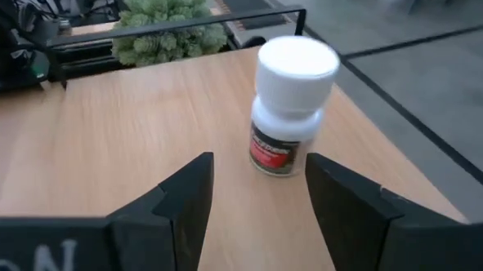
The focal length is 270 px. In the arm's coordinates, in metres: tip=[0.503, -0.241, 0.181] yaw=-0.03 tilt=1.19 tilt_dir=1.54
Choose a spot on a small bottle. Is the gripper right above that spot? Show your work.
Small bottle: at (298, 62)
Where the gripper would land: (255, 207)
Gap right in the picture ≈ 0.014 m
Gap up in the picture ≈ 0.022 m
Picture right, in the arm's axes = (cos(yaw), sin(yaw)) = (cos(-0.03), sin(-0.03)) = (1.000, -0.030)
Picture up, in the arm's axes = (-sin(yaw), cos(yaw)) = (0.030, 1.000)
Move = gap right × picture right + gap up × picture up = 0.014 × (1.000, -0.030) + 0.022 × (0.030, 1.000) = (0.015, 0.022) m
Goal = tip + move = (0.503, -0.241) + (0.015, 0.022) = (0.518, -0.219) m
Length of the move = √(0.015² + 0.022²) = 0.027 m
Lined up (within 0.02 m)? 0.027 ≥ 0.02, so no
